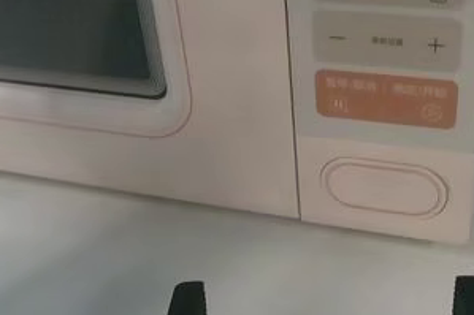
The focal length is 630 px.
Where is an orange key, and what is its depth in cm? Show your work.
Location: (387, 97)
Opposite edges: (316, 92), (457, 105)
Apparent size = sqrt((457 - 316)^2 + (105 - 92)^2) = 142 px
Actual size ≈ 5.8 cm
Distance from the camera = focal length * actual size / apparent size = 630 * 5.8 / 142 = 25.7 cm
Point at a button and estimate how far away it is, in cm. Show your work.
Location: (384, 187)
Opposite edges: (321, 180), (448, 194)
Apparent size = sqrt((448 - 321)^2 + (194 - 180)^2) = 128 px
Actual size ≈ 5.7 cm
Distance from the camera = focal length * actual size / apparent size = 630 * 5.7 / 128 = 28.1 cm
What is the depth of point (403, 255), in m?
0.301
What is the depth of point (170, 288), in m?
0.289
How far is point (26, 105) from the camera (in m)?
0.324
